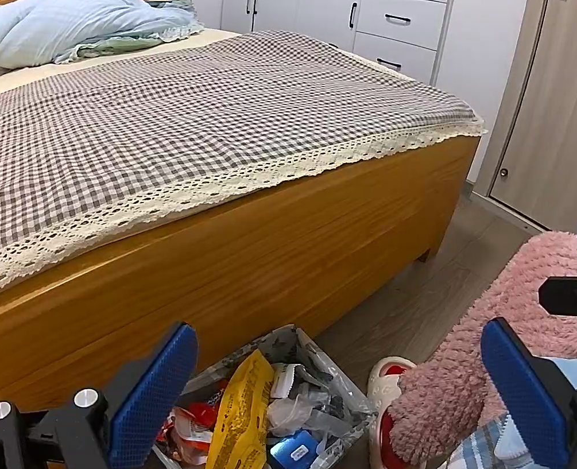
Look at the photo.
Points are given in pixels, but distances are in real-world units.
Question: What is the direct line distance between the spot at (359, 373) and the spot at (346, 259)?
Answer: Approx. 24.0 cm.

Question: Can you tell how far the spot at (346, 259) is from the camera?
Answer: Approx. 56.4 cm.

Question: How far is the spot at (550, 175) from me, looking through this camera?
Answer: Approx. 95.6 cm.

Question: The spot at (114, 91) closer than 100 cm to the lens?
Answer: Yes.

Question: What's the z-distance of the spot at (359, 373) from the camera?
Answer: Approx. 63.2 cm.

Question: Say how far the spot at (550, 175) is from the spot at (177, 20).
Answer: Approx. 154.3 cm.

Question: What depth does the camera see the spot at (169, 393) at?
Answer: Approx. 9.1 cm.

